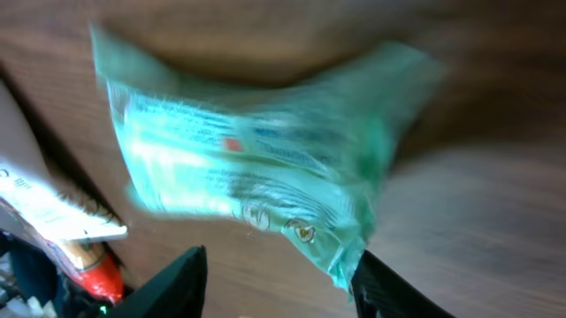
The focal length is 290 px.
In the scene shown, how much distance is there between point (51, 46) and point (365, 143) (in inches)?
6.20

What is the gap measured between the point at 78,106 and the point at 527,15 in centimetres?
20.0

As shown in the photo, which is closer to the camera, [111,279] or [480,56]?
[480,56]

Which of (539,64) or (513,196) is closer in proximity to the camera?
(539,64)

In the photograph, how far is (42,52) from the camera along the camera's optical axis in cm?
14.8

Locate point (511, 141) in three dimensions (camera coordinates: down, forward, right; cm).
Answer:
(-0.4, 7.8, 6.3)

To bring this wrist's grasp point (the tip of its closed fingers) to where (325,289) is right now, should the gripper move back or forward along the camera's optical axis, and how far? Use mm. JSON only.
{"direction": "forward", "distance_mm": 78}

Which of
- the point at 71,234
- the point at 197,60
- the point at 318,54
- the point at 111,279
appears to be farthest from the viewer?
the point at 111,279

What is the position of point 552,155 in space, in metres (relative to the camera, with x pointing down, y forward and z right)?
(-0.001, 0.076, 0.072)

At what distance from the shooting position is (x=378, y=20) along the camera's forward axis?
2.91 inches

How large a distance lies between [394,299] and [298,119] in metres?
0.061

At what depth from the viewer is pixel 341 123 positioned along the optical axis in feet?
0.310

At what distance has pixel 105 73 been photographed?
13.2cm

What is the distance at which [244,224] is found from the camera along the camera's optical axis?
166mm

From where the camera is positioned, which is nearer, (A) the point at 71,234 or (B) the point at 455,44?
(B) the point at 455,44

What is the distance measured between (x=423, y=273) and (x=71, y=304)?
49.5cm

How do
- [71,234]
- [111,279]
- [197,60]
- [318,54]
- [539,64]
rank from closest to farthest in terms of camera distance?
[539,64]
[318,54]
[197,60]
[71,234]
[111,279]

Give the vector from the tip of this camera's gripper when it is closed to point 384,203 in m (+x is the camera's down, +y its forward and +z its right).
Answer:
(-0.017, 0.016, 0.040)

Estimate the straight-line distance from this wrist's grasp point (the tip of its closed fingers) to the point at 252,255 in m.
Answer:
0.099

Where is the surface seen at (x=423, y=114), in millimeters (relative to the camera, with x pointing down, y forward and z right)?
(-13, 84, 42)

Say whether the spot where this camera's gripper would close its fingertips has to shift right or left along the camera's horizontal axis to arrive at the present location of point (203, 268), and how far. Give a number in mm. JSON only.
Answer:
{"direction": "left", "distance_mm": 26}

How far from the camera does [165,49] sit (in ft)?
0.362

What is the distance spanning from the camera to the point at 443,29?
0.227 ft

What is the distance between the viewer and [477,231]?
10.1 centimetres

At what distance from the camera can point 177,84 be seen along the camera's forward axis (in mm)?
115

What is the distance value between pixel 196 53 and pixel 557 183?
120 millimetres

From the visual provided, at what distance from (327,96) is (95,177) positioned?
207mm
